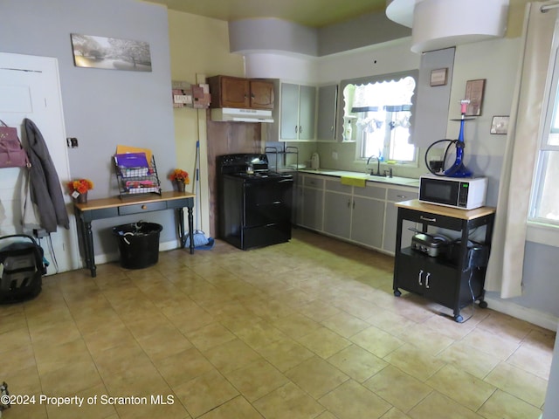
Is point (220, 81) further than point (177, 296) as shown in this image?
Yes

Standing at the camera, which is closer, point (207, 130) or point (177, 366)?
point (177, 366)

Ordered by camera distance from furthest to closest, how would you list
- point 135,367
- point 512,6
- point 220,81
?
1. point 220,81
2. point 512,6
3. point 135,367

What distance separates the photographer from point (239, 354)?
2.43 metres

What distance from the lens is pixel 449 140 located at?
3.16 meters

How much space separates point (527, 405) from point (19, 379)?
9.81 ft

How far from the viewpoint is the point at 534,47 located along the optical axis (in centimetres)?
256

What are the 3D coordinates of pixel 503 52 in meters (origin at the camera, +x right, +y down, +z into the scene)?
(1.78, -1.25, 2.84)

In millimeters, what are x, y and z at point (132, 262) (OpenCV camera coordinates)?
(-1573, 565, 3812)

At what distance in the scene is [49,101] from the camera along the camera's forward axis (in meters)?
3.44

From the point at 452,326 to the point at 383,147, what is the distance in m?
2.64

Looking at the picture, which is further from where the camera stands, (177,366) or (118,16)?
(118,16)

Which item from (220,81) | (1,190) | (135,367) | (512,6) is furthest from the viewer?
(220,81)

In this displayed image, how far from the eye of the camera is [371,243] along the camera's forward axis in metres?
4.43

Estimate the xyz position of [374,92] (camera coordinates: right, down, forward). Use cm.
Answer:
(128, -158, 480)

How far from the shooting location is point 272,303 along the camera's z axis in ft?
10.3

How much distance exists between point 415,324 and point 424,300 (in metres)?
0.47

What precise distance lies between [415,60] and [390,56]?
0.36 m

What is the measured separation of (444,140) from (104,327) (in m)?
3.23

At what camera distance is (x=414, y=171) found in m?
4.41

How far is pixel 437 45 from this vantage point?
3068 millimetres

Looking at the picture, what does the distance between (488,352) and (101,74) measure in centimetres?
425

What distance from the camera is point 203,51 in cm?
442
